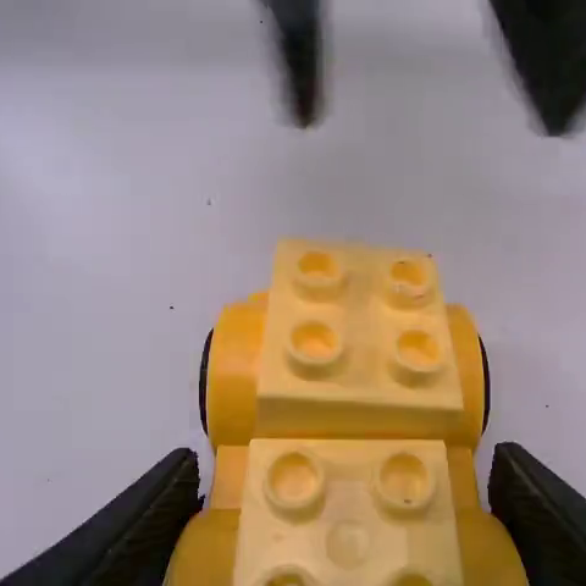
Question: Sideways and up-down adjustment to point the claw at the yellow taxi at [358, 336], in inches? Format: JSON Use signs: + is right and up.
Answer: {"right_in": 0.0, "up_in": 1.2}

